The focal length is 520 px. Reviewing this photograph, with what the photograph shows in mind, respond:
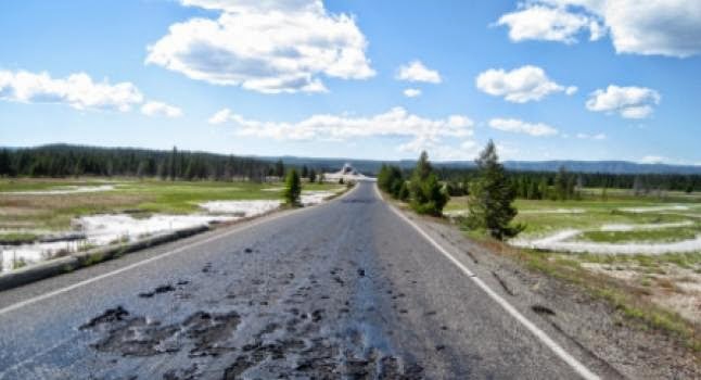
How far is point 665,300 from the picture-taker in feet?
42.5

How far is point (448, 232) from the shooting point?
71.3 ft

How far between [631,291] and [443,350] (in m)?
9.38

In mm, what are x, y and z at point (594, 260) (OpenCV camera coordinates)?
(12530, 3600, 26500)

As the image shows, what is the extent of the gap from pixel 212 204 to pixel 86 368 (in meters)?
58.5

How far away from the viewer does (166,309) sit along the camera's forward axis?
21.4ft

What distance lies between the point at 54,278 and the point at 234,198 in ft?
234

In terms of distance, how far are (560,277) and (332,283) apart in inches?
206

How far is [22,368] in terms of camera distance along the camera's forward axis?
170 inches

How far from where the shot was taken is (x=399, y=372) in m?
4.53

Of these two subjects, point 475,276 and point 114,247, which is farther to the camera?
point 114,247

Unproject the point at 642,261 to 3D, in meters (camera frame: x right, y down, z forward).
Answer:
(16.03, 3.89, 28.23)

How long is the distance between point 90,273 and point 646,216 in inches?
3162

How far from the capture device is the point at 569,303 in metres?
7.97

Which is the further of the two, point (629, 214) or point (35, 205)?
point (629, 214)

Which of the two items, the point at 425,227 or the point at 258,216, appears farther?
the point at 258,216

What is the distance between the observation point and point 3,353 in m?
4.64

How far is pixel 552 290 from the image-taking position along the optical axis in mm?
9109

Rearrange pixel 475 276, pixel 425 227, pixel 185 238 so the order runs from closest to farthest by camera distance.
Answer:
pixel 475 276 < pixel 185 238 < pixel 425 227

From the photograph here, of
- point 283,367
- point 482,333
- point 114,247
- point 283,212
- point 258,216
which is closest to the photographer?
point 283,367

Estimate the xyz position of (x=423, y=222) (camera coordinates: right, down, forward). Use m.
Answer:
(4.20, 1.83, 29.52)

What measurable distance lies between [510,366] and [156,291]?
5188mm

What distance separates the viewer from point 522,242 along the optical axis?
40.0 meters
